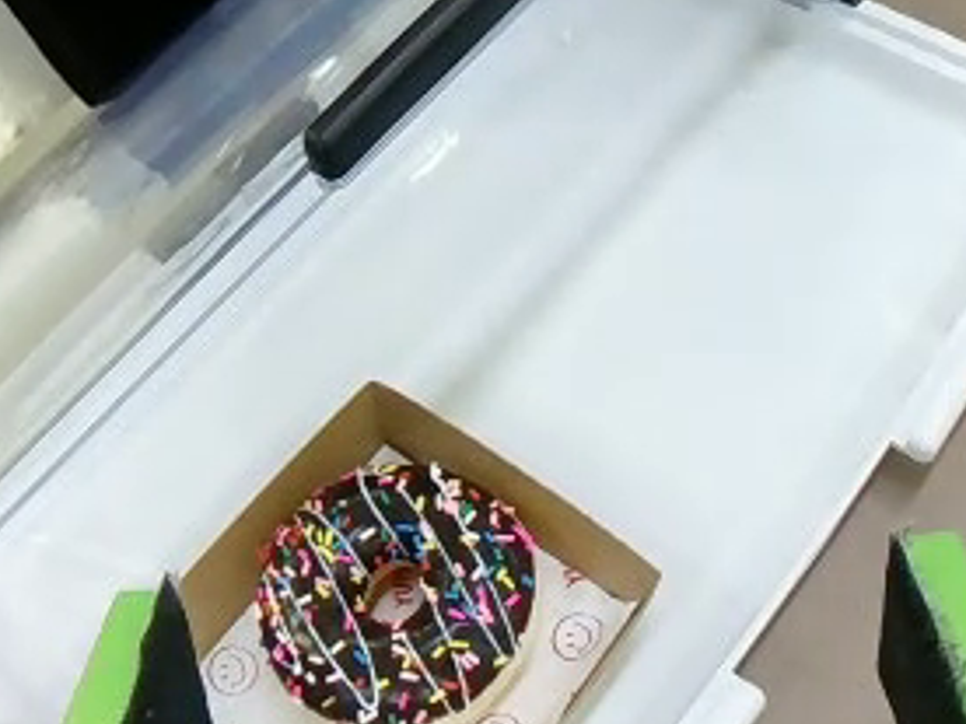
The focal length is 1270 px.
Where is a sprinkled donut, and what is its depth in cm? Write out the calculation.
Position in the image: (397, 578)
Edges: (291, 693), (499, 505)
Span in the image = √((499 − 291)² + (693 − 505)²) = 280 px
Physical span ≈ 9.2 cm
Distance = focal length × physical span / span in the image = 1270 × 9.2 / 280 = 41.7 cm
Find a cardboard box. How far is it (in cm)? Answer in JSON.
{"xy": [379, 414], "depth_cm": 44.7}
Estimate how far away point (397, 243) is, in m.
0.522
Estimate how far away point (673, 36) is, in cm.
56.9
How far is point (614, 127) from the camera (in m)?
0.543
